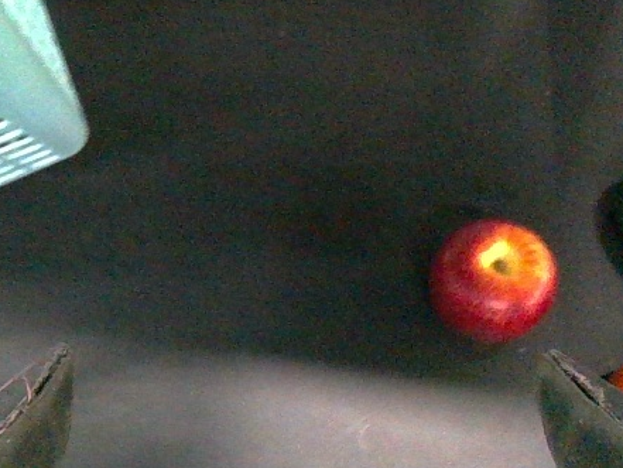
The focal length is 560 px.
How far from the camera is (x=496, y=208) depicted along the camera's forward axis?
1.507 feet

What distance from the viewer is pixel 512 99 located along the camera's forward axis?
51.1 centimetres

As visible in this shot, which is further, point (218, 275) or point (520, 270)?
point (218, 275)

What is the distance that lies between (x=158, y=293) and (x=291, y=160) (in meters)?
0.161

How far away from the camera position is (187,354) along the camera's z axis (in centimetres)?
41.5

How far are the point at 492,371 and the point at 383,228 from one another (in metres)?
0.133

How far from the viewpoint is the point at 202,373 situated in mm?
409

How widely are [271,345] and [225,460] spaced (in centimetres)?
8.7

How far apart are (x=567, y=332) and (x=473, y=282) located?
84mm

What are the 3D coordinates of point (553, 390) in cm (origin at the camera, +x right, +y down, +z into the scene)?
(4.1, 2.7, 9.9)

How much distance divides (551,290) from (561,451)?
31.4 cm

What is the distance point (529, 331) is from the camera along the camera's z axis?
41.0 cm

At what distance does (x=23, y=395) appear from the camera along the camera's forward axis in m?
0.078

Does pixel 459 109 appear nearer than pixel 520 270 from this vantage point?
No

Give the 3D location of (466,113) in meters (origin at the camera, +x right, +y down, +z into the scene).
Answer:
(0.134, -0.105, 0.506)

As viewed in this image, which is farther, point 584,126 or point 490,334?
point 584,126

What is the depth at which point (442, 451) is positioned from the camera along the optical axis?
38.3 centimetres

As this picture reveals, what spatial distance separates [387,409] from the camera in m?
0.395

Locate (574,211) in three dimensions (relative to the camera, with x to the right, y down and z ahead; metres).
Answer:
(0.203, -0.017, 0.456)

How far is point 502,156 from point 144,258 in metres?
0.308

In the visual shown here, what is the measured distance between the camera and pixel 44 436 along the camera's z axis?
8.2 centimetres
